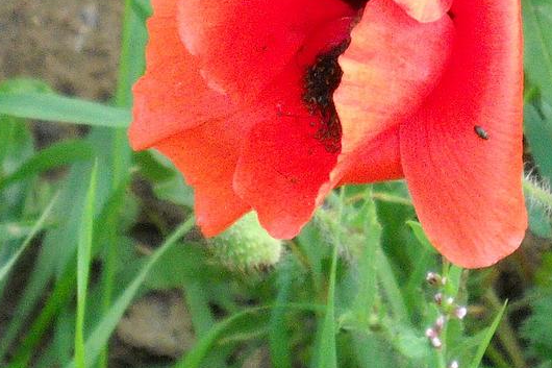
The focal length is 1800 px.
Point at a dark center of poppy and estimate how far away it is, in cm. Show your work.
Position in the image: (324, 94)
Endpoints: (327, 49), (327, 149)
Span in pixels = 149 - 49 = 100 px
Real span: about 1.6 cm
Distance = focal length * real span / span in pixels = 1800 * 1.6 / 100 = 28.8 cm
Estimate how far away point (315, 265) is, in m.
0.35
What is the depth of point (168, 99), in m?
0.28
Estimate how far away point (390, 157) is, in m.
0.27
